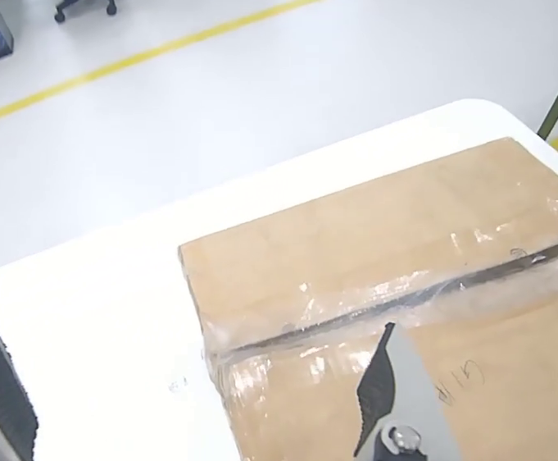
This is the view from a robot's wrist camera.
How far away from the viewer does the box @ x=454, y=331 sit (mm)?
About 276 millimetres.

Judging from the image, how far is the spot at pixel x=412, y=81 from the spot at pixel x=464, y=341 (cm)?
About 176.9 centimetres.

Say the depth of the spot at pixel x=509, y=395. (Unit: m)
About 0.250 metres.

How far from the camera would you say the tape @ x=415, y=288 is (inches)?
About 11.8 inches.

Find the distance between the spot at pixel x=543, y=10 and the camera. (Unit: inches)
About 86.8 inches.

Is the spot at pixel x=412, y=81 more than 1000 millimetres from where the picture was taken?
Yes.

